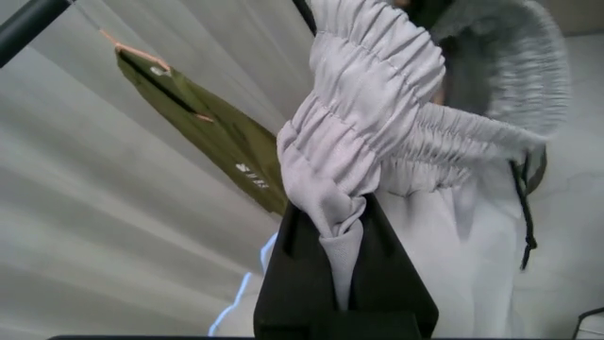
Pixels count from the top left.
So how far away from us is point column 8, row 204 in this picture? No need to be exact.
roughly 83 centimeters
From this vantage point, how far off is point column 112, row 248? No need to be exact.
roughly 103 centimeters
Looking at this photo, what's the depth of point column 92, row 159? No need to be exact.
roughly 94 centimeters
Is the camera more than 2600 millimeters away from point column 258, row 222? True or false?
false
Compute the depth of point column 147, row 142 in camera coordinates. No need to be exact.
roughly 103 centimeters
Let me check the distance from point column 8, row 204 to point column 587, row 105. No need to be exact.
roughly 185 centimeters
